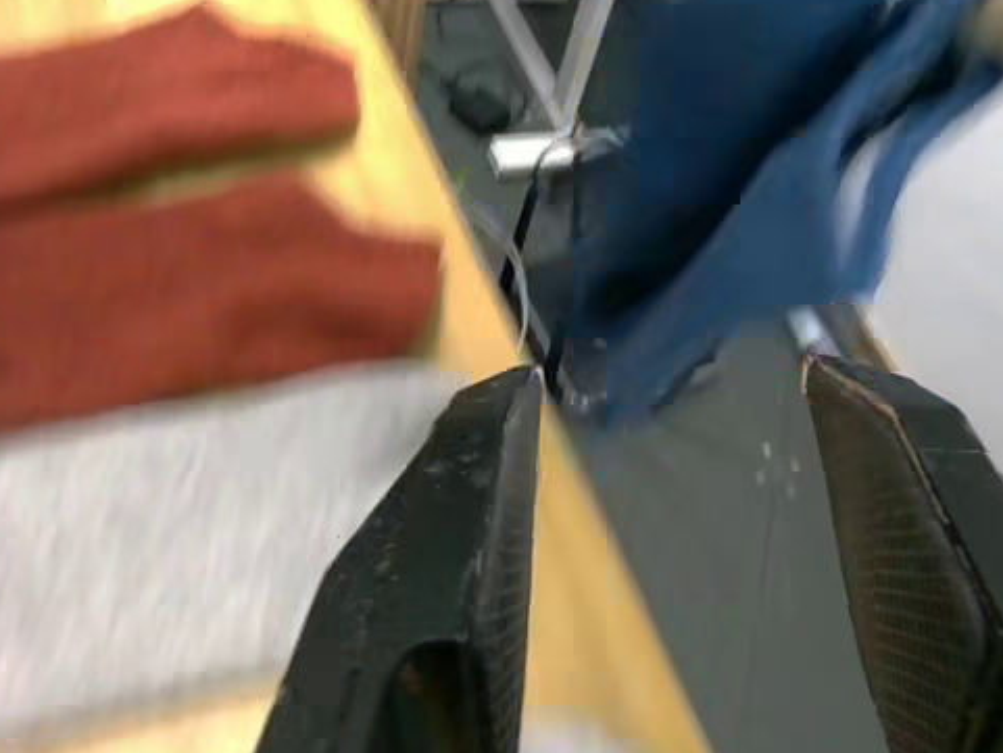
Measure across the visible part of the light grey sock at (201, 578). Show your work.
True size ≈ 7.9 cm
Edge pixels: (167, 403), (223, 688)
Size in the image = √((223 - 167)² + (688 - 403)²) = 290 px
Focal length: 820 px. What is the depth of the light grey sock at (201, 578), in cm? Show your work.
Depth = focal length · true size / size in the image = 820 · 7.9 / 290 = 22.3 cm
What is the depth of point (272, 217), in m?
0.279
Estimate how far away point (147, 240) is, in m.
0.262
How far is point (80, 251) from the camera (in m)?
0.252
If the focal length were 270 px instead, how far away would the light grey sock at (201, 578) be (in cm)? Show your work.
Depth = focal length · true size / size in the image = 270 · 7.9 / 290 = 7.4 cm
